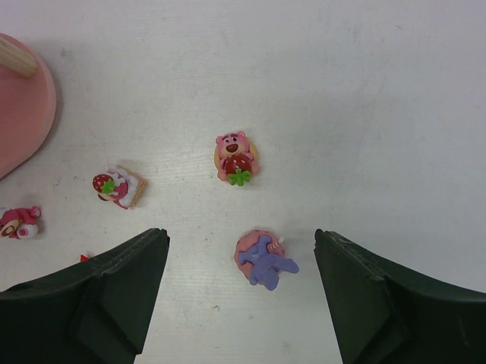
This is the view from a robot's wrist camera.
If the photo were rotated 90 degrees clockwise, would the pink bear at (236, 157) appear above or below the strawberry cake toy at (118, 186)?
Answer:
below
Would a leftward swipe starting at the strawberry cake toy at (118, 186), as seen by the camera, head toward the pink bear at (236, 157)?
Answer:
no
